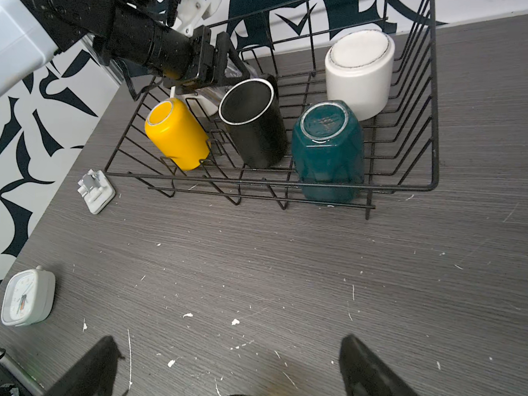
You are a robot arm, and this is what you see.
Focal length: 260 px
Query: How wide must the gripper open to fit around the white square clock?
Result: 102 mm
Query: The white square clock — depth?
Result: 483 mm
